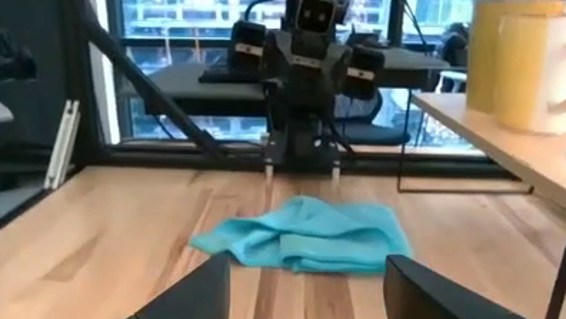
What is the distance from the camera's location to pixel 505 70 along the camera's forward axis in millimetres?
451

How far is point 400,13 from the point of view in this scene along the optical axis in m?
1.556

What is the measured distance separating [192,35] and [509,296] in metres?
3.618

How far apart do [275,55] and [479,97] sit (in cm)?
24.3

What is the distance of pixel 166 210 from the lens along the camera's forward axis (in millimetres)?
604

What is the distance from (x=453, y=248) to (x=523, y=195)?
0.769 feet

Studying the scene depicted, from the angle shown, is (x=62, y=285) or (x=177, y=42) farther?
(x=177, y=42)

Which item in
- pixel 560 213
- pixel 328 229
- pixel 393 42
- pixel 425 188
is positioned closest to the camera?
pixel 328 229

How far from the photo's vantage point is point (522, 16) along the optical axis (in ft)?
1.383

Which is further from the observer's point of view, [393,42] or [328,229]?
[393,42]

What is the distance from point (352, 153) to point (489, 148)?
15.41 inches

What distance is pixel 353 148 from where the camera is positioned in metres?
0.845

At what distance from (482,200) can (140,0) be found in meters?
3.578

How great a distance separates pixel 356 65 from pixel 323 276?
0.271m

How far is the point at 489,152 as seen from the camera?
1.369 feet

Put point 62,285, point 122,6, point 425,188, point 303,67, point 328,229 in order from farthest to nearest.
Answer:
point 122,6, point 425,188, point 303,67, point 328,229, point 62,285

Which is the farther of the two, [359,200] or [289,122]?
[289,122]

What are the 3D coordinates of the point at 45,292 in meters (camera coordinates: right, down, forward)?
(-0.221, 0.123, 0.414)

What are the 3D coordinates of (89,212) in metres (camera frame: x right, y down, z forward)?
(-0.252, 0.069, 0.592)

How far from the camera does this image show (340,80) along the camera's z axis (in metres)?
0.582

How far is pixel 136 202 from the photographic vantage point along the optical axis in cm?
62.8

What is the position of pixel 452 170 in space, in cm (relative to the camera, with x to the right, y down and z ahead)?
(27.6, 2.0, 76.4)

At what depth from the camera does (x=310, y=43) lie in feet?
1.862
